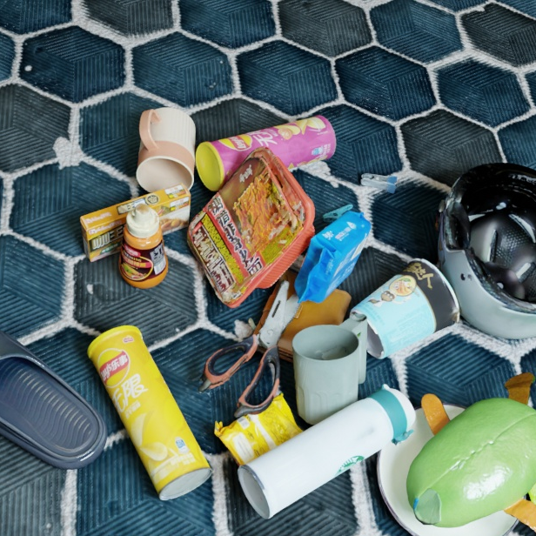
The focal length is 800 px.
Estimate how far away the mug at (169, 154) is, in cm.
116.7
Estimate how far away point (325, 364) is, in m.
0.97
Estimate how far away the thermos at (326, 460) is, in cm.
94.5
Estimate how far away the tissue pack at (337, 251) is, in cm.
109.3
